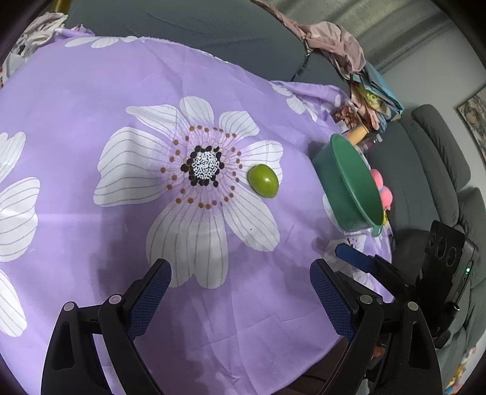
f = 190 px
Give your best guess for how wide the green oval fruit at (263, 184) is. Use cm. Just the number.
4.5
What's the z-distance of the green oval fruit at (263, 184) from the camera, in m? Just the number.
0.226
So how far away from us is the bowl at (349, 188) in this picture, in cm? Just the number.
24.5
